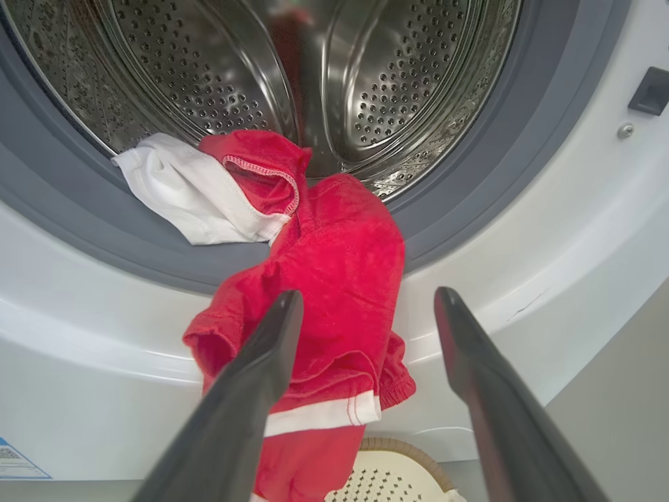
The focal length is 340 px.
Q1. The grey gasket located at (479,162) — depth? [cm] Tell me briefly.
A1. Somewhere near 20.6 centimeters.

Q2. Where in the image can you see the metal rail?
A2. This image doesn't seem to have a metal rail in it.

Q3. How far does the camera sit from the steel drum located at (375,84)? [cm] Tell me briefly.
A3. 48.3 centimeters from the camera.

